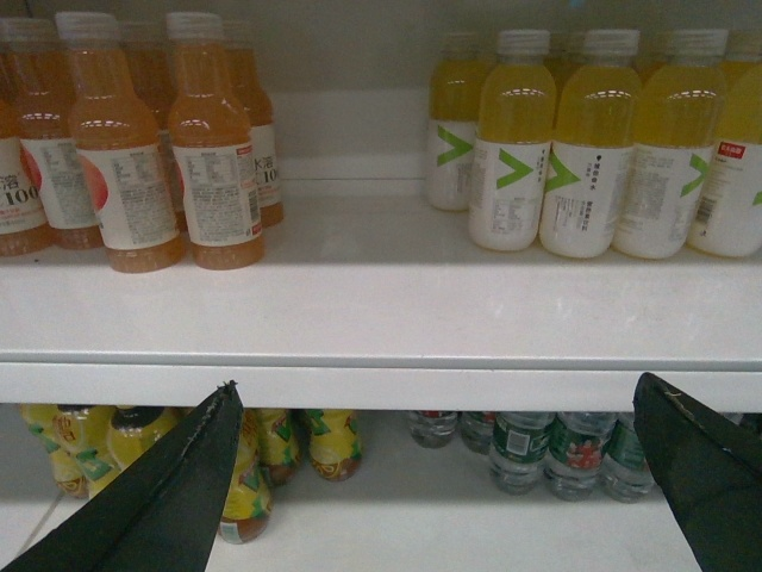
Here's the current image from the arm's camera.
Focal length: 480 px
**Question:** how far left-right is the cap at 183,24 relative to the hand
**Answer:** 0.155 m left.

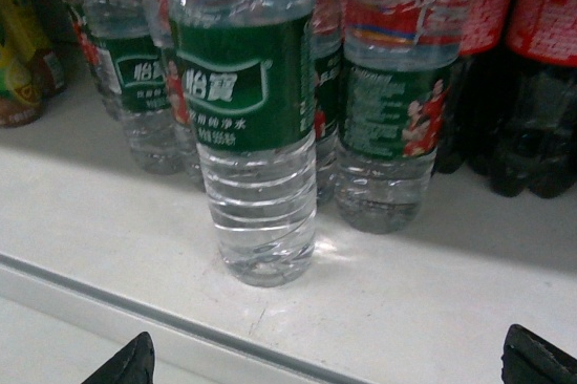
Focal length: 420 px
**Question:** how far left-right is the red-labelled cola bottle at 558,84 relative to the hand
**Answer:** 0.151 m right.

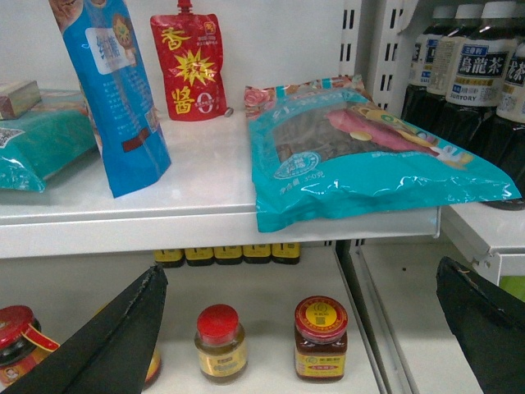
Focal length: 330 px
**Question:** how far left-right is the teal noodle bag at 334,158 relative to the hand
**Answer:** 0.048 m right.

